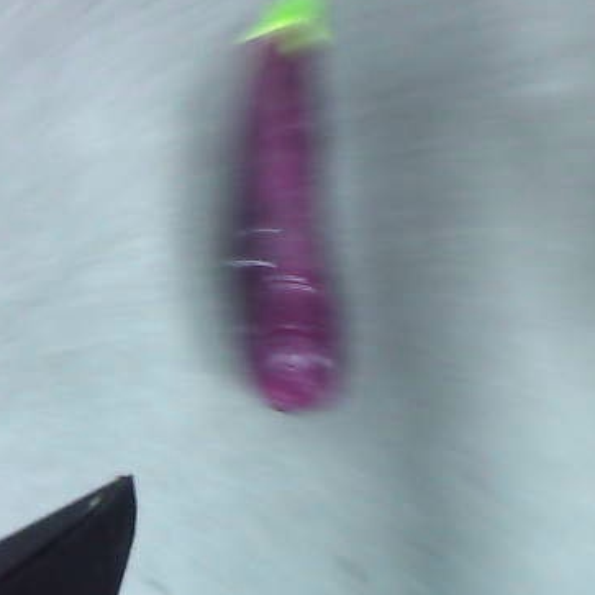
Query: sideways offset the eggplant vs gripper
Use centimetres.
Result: 3.7 centimeters to the left
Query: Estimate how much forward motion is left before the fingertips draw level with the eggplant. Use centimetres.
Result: about 14.4 centimeters
